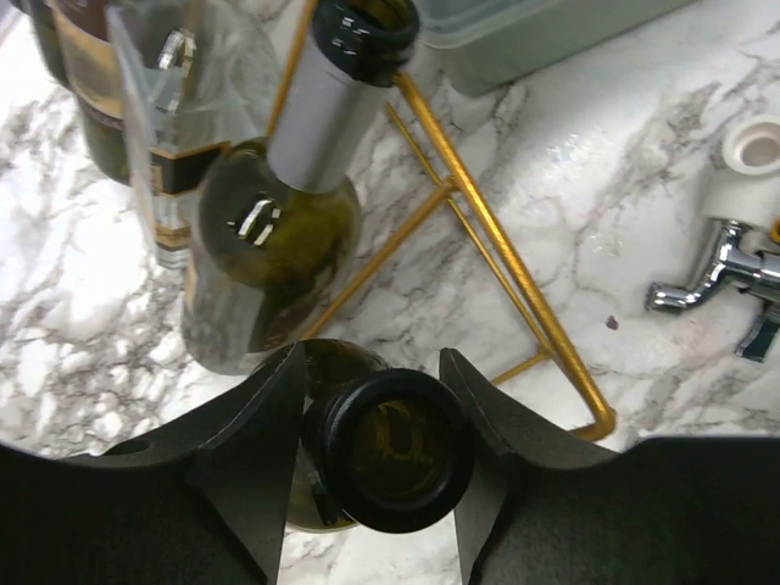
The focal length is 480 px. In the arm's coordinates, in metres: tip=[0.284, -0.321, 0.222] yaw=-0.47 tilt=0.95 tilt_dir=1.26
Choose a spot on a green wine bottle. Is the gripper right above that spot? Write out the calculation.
Green wine bottle: pixel (386, 453)
Where the gripper would land: (447, 338)
Gap right in the image ≈ 0.015 m, ignoring height (the point only appears left of the landing spot because of the viewpoint)
Gap up in the image ≈ -0.017 m
Image right, in the arm's axes = (cos(yaw), sin(yaw)) = (cos(-0.47), sin(-0.47)) = (0.892, -0.453)
Image up, in the arm's axes = (-sin(yaw), cos(yaw)) = (0.453, 0.892)
Move = gap right * image right + gap up * image up = 0.015 * (0.892, -0.453) + (-0.017) * (0.453, 0.892) = (0.006, -0.022) m
Target = tip + move = (0.284, -0.321) + (0.006, -0.022) = (0.290, -0.343) m
Distance to move = sqrt(0.006^2 + (-0.022)^2) = 0.023 m
Lined up (within 0.02 m)? 0.023 >= 0.02, so no
